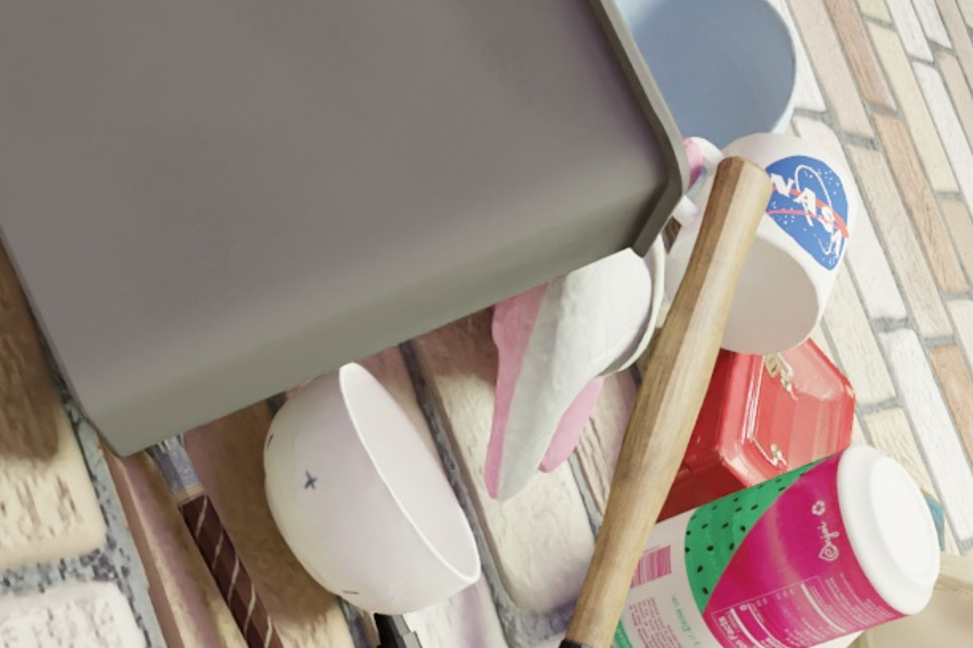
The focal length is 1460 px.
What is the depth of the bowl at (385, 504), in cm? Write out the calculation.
Edges: (304, 386), (418, 612)
Actual size ~ 10.4 cm
Size in the image = sqrt((418 - 304)**2 + (612 - 386)**2) = 253 px
Distance = focal length * actual size / size in the image = 1460 * 10.4 / 253 = 60.0 cm
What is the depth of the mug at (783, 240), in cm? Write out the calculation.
Edges: (804, 138), (723, 348)
Actual size ~ 12.8 cm
Size in the image = sqrt((804 - 723)**2 + (348 - 138)**2) = 225 px
Distance = focal length * actual size / size in the image = 1460 * 12.8 / 225 = 83.1 cm
